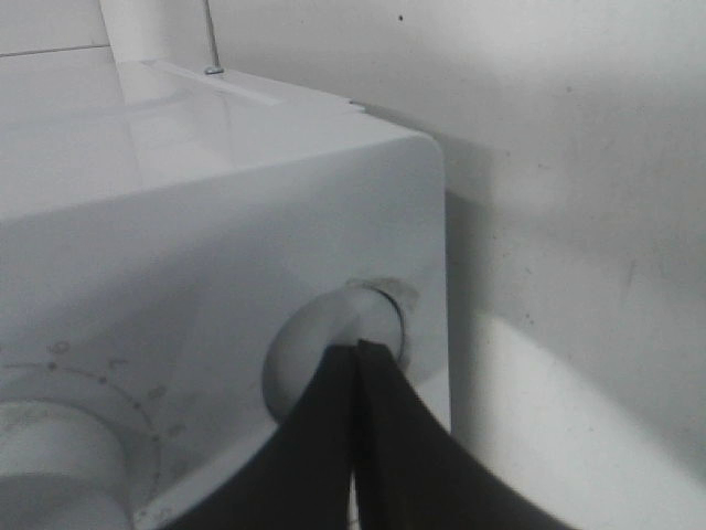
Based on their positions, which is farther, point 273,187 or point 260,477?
point 273,187

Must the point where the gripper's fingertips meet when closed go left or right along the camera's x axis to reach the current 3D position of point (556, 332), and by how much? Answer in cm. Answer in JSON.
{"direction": "right", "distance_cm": 4.5}

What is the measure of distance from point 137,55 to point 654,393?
24.28 inches

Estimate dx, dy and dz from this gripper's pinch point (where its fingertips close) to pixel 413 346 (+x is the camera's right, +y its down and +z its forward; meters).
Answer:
(0.014, -0.007, 0.009)

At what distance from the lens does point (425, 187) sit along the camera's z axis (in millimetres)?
119

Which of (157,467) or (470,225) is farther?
(470,225)

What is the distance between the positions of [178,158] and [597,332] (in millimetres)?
92

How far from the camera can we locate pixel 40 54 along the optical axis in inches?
29.28

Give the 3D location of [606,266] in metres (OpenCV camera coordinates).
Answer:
(0.049, 0.005, 0.107)

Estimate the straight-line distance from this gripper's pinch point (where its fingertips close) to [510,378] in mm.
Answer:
47

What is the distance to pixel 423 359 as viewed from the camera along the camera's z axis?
0.133 metres

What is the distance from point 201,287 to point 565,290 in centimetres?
7.5

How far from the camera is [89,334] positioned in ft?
0.309

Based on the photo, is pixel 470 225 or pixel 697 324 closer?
pixel 697 324

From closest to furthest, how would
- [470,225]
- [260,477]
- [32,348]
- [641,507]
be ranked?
[260,477] → [32,348] → [641,507] → [470,225]

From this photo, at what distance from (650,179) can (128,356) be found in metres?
0.095

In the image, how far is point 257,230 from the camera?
10.4cm

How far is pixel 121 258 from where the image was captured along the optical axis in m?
0.094

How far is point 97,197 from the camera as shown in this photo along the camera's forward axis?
91 millimetres

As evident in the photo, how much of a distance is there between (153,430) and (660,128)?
0.103 meters

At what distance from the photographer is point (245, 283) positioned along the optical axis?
0.345ft

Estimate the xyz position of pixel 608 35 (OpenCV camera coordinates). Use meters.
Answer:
(0.044, -0.035, 0.095)

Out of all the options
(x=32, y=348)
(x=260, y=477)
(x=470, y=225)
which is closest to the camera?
(x=260, y=477)

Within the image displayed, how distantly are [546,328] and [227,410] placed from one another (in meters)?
0.072

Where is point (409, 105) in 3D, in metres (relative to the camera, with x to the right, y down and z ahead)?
(0.016, -0.039, 0.155)

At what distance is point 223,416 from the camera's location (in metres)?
0.111

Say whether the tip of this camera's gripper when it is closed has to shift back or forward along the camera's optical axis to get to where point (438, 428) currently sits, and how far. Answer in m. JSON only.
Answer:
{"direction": "back", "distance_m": 0.037}
